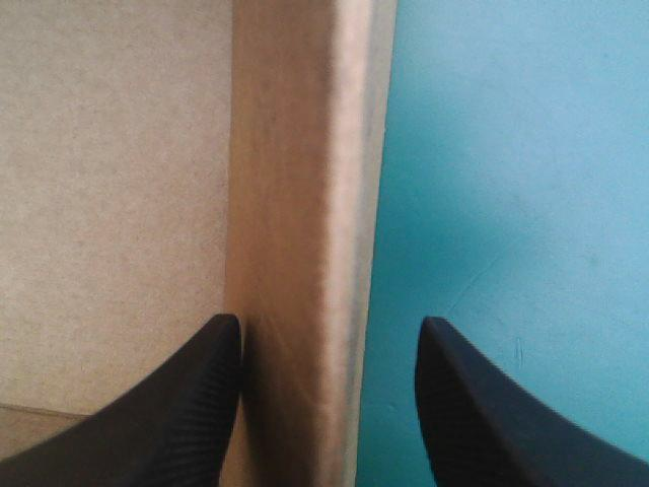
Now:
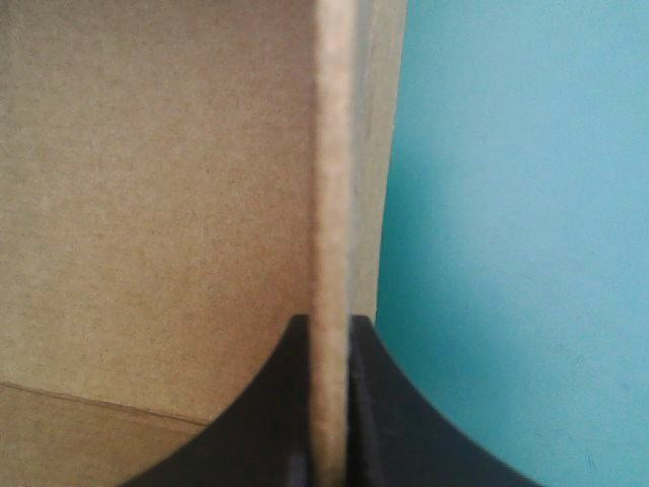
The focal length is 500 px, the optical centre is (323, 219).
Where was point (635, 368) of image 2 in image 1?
[597, 236]
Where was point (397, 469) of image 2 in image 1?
on the gripper
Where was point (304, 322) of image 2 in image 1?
on the gripper
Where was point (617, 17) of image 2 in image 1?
out of view
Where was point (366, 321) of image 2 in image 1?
on the gripper
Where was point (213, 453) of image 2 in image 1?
on the gripper
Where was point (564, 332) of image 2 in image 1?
[506, 175]
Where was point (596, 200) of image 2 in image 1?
out of view
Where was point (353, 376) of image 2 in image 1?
on the gripper
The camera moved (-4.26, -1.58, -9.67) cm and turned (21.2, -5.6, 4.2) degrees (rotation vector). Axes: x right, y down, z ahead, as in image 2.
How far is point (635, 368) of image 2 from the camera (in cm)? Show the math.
In image 1: (597, 236)
Lens distortion: small
Without the rotation = (597, 236) rotated by (-21.2, 5.6, -4.2) degrees = (699, 414)
Shift in x = 699 − 635 = 64 px
Pixels from centre = 699 − 323 = 376 px
Depth = (focal length × move right − pixels from centre × move ahead) / shift = (500 × (-4.26) − 376 × (-9.67)) / 64 = (-2130 − (-3635.92)) / 64 = 1505.92 / 64 = 23.5 cm
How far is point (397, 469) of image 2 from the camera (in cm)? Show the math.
In image 1: it moves with the camera, so can't triangulate
Estimated depth ≈ 6.3 cm
